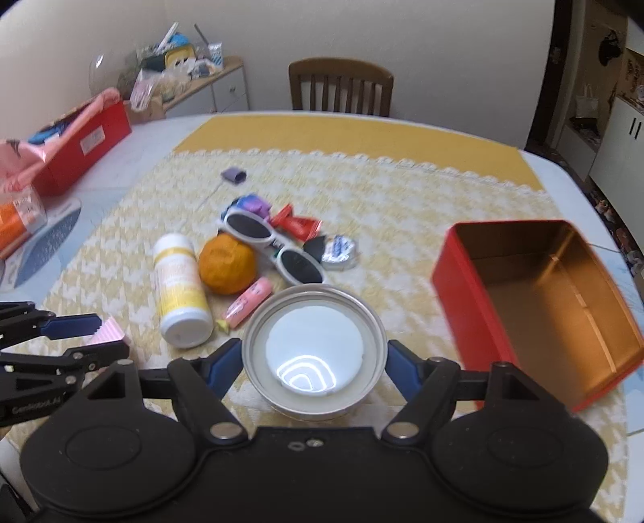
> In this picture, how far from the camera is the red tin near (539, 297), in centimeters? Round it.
25 centimeters
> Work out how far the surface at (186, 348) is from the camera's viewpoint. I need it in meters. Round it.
0.23 meters
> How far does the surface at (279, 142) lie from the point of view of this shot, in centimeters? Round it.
47 centimeters
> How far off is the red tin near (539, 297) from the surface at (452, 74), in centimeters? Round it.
109 centimeters
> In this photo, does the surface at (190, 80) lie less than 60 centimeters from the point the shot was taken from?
no
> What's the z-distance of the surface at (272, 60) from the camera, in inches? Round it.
40 inches
